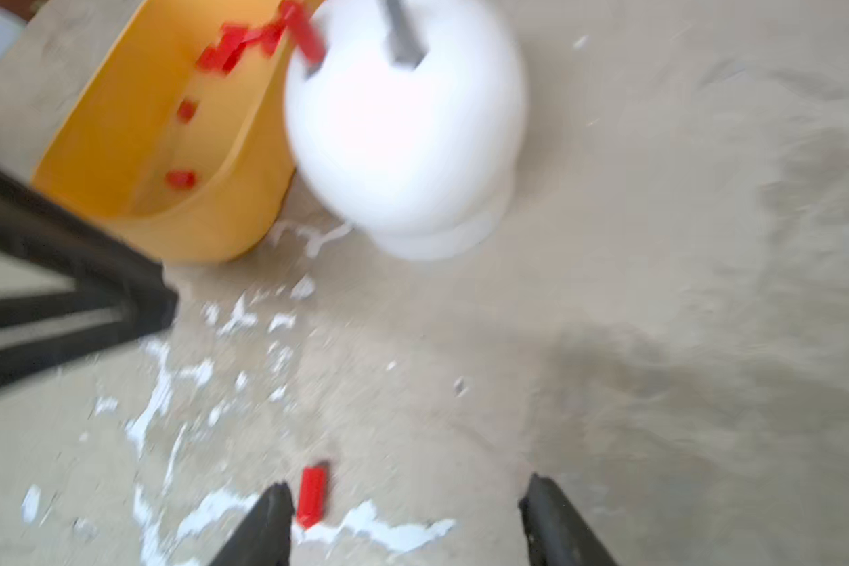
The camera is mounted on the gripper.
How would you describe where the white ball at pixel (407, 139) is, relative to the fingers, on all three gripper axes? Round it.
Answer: Left: 0 cm, up: 4 cm, forward: 11 cm.
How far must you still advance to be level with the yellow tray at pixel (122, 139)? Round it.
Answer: 28 cm.
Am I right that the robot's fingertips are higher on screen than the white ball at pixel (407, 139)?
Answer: No.
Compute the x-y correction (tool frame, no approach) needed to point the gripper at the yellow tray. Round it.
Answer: Left: 22 cm, up: 0 cm.
